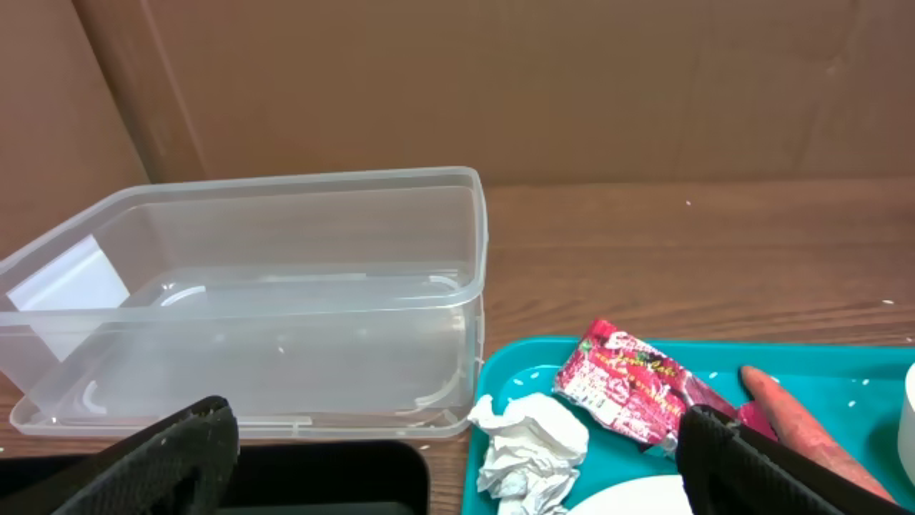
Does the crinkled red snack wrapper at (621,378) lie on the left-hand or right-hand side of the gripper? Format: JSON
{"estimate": "right"}
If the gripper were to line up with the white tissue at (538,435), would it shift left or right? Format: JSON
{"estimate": "right"}
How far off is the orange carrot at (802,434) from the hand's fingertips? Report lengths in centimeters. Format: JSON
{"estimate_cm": 24.9}
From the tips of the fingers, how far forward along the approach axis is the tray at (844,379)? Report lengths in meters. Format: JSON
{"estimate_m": 0.166}
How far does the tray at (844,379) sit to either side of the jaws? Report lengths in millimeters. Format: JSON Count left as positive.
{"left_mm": -254}
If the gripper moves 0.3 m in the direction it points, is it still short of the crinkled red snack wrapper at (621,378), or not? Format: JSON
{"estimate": false}
